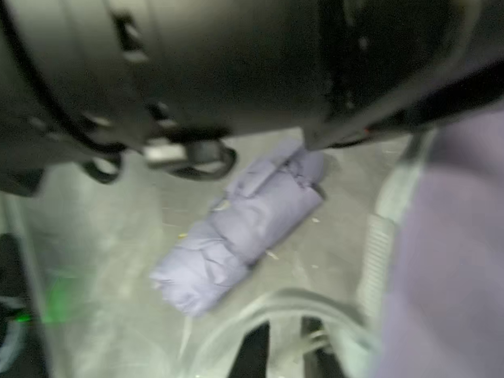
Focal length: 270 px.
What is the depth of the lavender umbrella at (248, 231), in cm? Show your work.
True size ~ 5.4 cm
Opposite edges: (220, 202), (267, 250)
Size in pixels = sqrt((267 - 220)**2 + (250 - 202)**2) = 67 px
Depth = focal length * true size / size in pixels = 270 * 5.4 / 67 = 21.8 cm
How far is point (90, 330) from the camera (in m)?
0.230
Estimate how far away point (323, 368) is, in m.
0.069
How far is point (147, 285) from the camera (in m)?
0.245
